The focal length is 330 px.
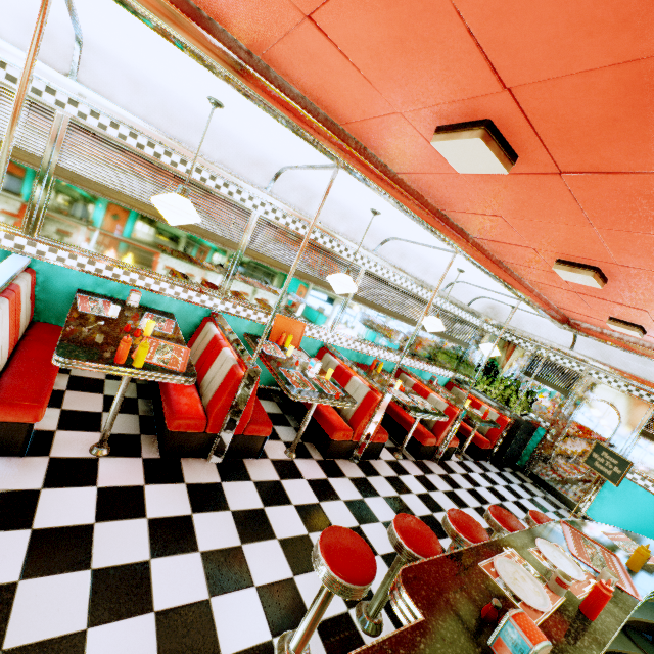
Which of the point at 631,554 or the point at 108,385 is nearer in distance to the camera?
the point at 631,554

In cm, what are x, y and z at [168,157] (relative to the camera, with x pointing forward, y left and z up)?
(355, 173, 184)

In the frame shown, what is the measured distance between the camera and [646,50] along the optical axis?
979 millimetres

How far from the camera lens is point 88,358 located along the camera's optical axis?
2.42 m

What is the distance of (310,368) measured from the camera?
4.39 meters

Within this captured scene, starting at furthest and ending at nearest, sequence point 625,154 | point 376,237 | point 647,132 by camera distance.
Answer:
point 376,237
point 625,154
point 647,132

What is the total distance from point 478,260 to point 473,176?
5.64 ft

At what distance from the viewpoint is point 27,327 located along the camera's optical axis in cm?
335

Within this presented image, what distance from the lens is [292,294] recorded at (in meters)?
5.00

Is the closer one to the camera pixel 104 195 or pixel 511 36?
pixel 511 36

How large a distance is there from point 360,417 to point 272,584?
2.27 metres

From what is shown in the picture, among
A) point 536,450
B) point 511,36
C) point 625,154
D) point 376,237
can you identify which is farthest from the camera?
point 536,450

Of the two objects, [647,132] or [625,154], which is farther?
[625,154]

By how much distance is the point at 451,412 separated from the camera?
5.59m

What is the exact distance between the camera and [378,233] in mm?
5012

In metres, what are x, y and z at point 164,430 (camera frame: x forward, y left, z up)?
(3.20, 1.59, -1.01)

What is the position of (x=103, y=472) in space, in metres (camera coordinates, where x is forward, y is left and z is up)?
(2.66, 1.82, -1.19)

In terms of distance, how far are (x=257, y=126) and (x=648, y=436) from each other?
798cm

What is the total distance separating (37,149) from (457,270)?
17.2 feet

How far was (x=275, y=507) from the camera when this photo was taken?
10.2 feet

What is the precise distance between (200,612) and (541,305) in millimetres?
5321

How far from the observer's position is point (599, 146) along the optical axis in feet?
4.77

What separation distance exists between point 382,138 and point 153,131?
246 centimetres
